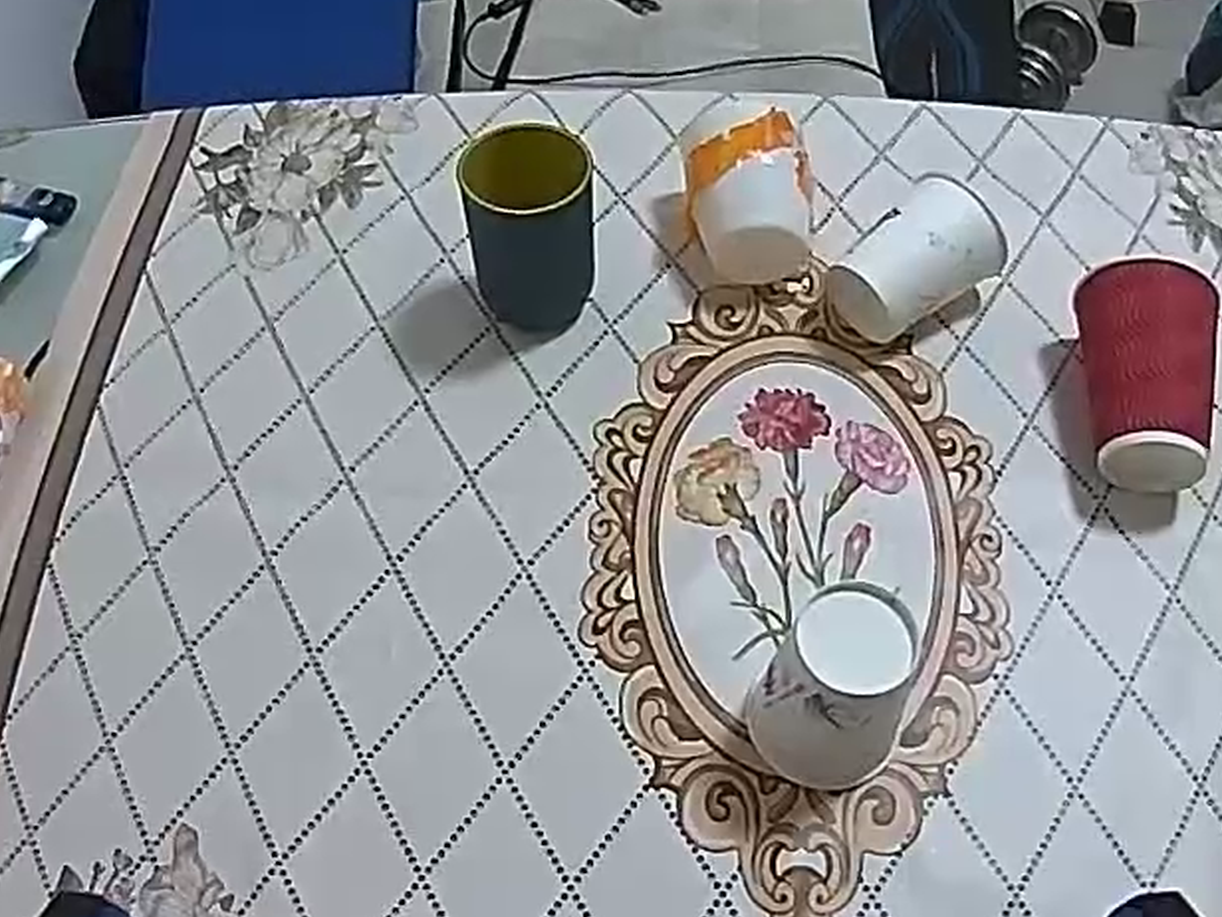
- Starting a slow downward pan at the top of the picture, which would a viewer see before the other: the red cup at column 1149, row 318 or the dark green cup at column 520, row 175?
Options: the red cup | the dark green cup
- the dark green cup
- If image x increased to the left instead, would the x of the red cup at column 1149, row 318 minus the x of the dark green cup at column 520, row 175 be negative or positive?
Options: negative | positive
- negative
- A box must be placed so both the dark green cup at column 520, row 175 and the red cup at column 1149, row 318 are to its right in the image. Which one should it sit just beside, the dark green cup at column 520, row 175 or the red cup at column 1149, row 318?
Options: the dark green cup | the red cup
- the dark green cup
